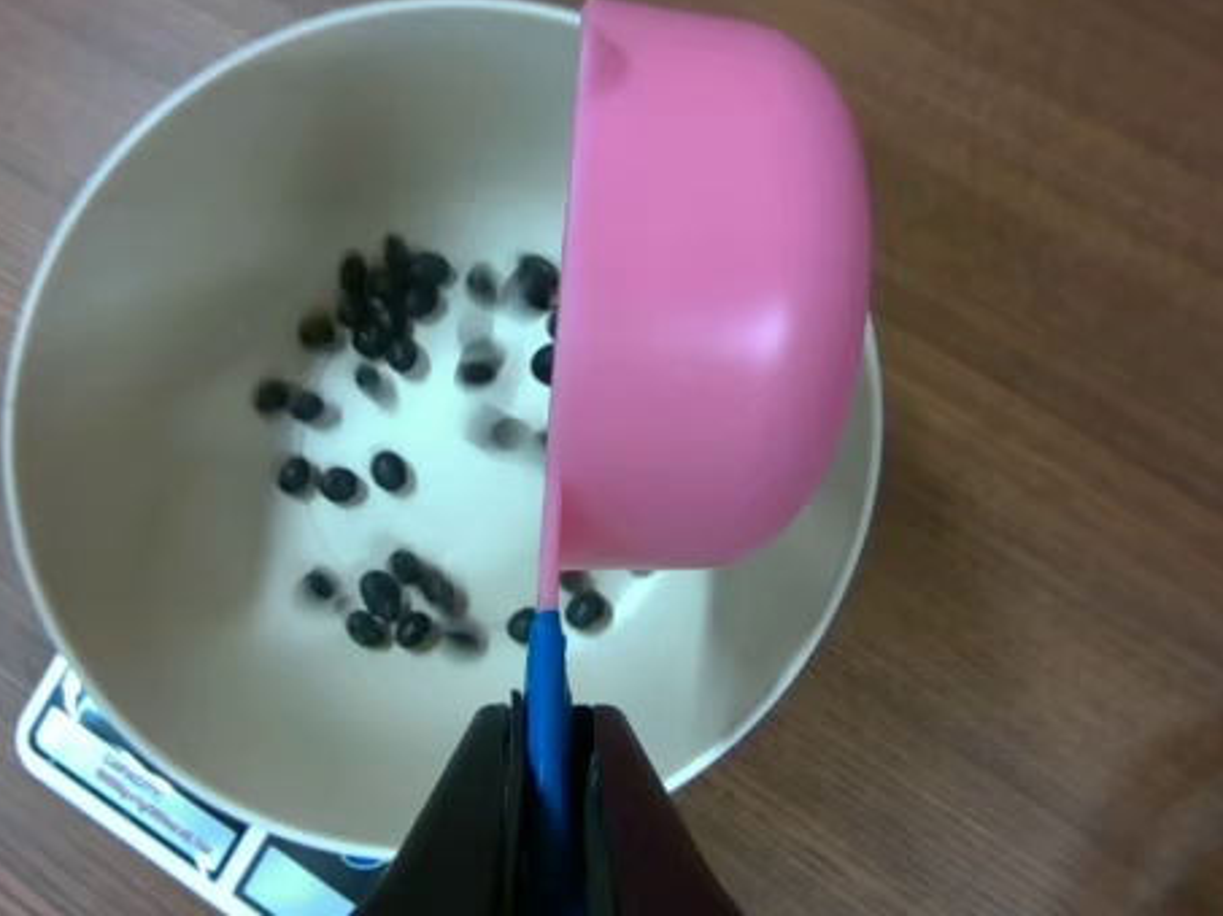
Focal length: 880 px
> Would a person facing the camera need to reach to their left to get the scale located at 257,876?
no
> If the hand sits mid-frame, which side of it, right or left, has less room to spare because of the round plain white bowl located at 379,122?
left
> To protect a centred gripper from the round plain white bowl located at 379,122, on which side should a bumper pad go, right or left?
left
